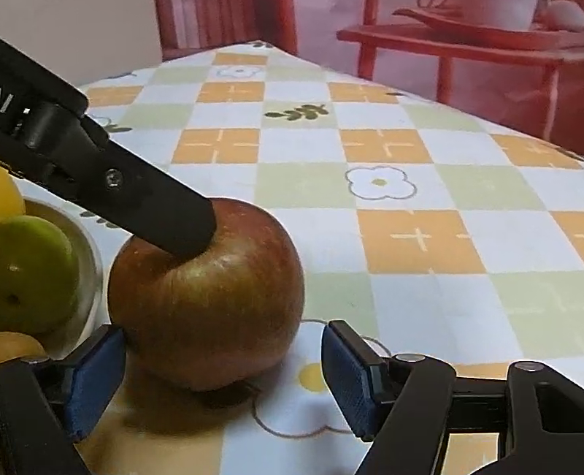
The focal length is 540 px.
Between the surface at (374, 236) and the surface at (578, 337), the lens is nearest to the surface at (578, 337).
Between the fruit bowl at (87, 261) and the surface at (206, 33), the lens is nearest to the fruit bowl at (87, 261).
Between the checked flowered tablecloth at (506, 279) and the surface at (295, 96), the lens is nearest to the checked flowered tablecloth at (506, 279).
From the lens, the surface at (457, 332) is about 21 cm away.
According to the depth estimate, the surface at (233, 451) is 16 cm from the camera.
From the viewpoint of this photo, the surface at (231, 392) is 19 cm away.
